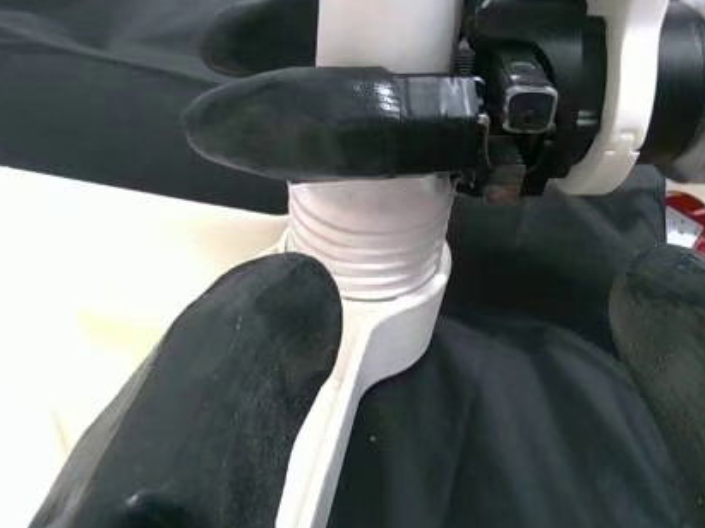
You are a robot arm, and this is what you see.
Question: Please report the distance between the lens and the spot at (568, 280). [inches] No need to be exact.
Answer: It's 11 inches away.

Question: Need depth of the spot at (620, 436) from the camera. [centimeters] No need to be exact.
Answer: That's 23 centimeters.

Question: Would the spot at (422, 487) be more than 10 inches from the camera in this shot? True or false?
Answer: false

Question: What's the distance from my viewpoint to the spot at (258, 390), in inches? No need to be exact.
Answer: Depth: 3 inches.

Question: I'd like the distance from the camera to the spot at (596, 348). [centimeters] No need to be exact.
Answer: 25 centimeters, roughly.

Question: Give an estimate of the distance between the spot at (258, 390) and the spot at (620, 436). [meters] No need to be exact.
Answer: Roughly 0.19 meters.

